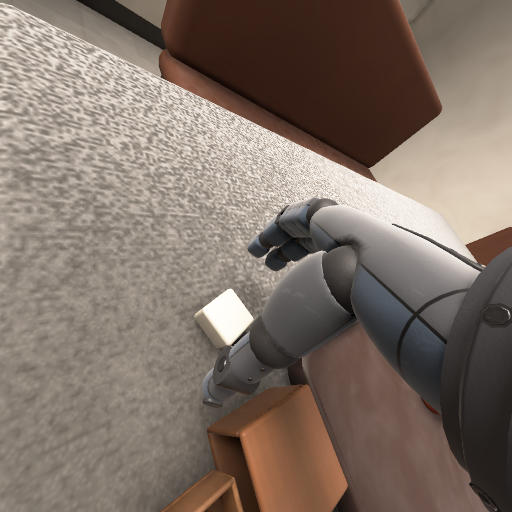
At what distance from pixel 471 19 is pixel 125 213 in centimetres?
343.6

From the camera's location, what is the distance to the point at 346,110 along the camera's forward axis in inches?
49.12

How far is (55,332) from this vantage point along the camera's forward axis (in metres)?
0.12

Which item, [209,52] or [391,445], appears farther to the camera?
[209,52]

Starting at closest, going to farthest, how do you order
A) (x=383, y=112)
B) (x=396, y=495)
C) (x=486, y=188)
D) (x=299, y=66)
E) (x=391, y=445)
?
(x=396, y=495), (x=391, y=445), (x=299, y=66), (x=383, y=112), (x=486, y=188)

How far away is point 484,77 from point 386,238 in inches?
123.81

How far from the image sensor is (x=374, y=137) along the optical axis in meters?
1.56

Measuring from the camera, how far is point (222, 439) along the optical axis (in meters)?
0.15

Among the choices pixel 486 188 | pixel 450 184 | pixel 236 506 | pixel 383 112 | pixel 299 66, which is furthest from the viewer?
pixel 450 184

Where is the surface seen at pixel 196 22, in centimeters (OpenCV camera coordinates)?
(-18.8, -73.8, 70.3)

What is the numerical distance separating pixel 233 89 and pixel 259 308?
1.04m

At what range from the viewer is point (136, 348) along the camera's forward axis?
14.2 cm

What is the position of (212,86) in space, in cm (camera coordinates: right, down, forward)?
(-16.6, -64.9, 85.2)

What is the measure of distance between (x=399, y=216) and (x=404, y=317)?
91.8 cm

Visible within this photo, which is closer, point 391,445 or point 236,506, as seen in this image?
point 236,506

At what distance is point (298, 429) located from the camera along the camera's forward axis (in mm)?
135

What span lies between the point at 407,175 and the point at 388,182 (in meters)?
0.19

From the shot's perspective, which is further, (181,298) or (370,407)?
(370,407)

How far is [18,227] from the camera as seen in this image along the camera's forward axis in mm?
135

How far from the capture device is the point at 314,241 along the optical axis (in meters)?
0.10

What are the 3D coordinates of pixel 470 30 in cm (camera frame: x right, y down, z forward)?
(193.1, -203.0, 200.4)

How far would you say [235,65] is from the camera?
85.1cm

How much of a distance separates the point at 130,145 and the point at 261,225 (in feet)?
0.53
